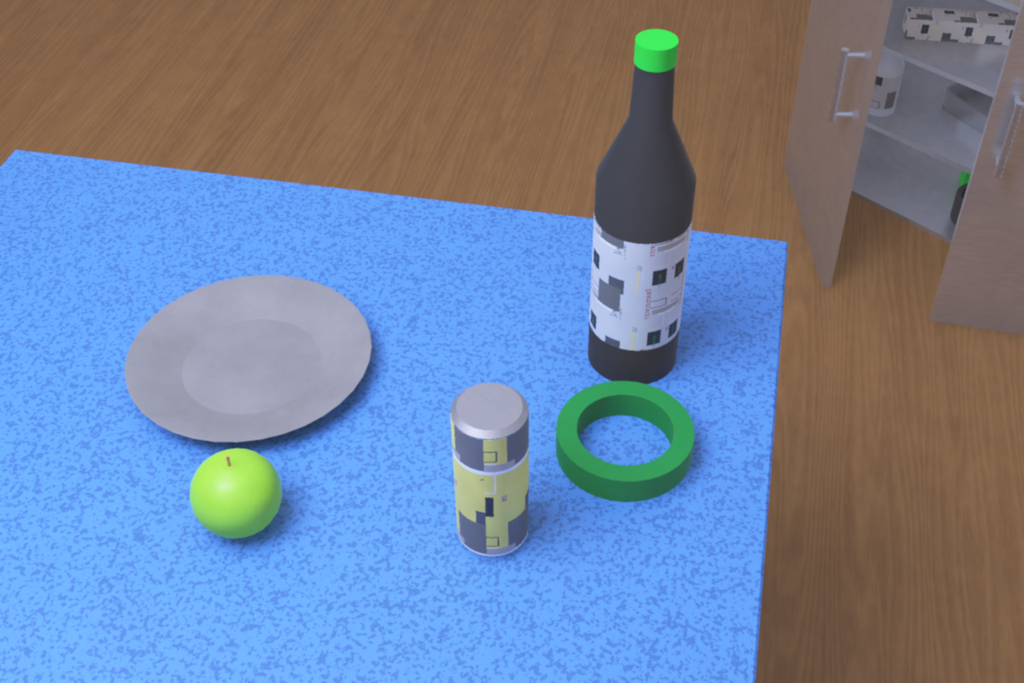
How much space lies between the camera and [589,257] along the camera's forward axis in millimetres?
1171

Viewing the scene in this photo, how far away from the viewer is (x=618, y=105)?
2.517 m

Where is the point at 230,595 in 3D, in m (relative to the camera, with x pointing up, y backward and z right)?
(-0.181, -0.892, -0.201)

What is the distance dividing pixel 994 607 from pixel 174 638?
3.782ft

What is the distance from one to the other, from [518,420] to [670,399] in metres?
0.207

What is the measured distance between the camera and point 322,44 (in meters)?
2.706

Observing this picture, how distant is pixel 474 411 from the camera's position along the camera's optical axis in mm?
838

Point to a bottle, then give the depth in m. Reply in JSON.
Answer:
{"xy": [642, 227], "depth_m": 0.934}

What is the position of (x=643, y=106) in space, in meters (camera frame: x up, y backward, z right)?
(0.168, -0.891, 0.094)

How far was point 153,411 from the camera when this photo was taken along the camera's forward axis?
39.52 inches

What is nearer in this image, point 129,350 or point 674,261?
point 674,261

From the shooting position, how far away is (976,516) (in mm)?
1731

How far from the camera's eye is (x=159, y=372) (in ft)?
3.432

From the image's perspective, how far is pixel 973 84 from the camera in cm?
199.3

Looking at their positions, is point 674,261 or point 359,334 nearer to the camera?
point 674,261

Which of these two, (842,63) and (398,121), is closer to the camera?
(842,63)

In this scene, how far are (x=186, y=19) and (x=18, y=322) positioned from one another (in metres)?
1.846

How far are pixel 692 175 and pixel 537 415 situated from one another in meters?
0.234
